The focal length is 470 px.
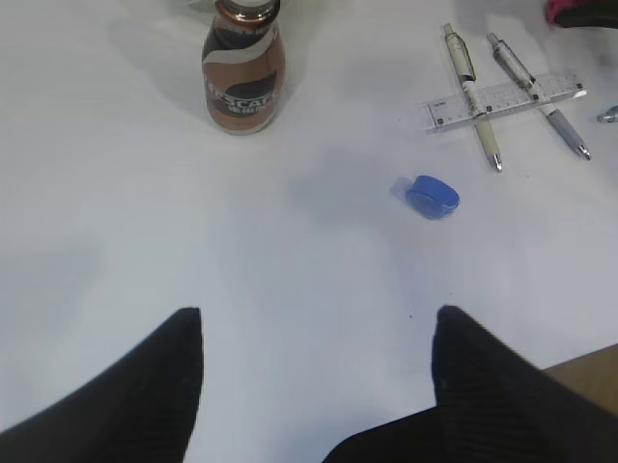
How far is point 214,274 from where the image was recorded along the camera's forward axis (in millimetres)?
368

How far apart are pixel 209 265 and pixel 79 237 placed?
0.097m

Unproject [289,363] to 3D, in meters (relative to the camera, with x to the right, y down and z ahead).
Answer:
(-0.016, 0.112, 0.362)

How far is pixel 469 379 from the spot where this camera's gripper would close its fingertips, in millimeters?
38

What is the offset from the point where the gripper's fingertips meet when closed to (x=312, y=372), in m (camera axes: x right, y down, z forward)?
(0.000, 0.088, 0.242)

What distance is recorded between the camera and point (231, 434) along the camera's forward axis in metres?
0.343

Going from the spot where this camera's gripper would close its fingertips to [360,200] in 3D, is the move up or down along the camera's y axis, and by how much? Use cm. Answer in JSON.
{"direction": "up", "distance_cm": 4.5}

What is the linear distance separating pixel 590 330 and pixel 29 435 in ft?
1.455

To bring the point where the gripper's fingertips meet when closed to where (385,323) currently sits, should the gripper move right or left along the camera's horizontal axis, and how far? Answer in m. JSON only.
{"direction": "right", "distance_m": 0.059}

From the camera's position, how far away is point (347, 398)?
36.2 centimetres

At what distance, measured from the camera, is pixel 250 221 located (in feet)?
1.256

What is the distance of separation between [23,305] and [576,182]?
468 mm

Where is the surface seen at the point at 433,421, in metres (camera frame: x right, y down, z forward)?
(0.095, 0.158, 0.369)

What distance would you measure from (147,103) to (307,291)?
0.665 feet

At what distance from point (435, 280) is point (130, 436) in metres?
0.347

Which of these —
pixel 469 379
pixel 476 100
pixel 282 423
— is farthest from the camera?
pixel 476 100

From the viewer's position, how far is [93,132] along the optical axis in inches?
14.97

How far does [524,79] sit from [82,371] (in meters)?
0.446

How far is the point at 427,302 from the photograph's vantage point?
390 millimetres

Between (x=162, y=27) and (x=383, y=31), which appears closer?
(x=162, y=27)

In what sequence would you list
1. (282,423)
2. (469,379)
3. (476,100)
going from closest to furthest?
(469,379)
(282,423)
(476,100)

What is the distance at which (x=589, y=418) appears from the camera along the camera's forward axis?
0.072 metres

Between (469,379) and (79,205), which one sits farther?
(79,205)

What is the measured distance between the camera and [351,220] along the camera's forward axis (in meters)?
0.396

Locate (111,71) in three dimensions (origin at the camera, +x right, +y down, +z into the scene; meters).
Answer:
(-0.163, -0.119, 0.395)

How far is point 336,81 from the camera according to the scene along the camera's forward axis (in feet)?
1.397
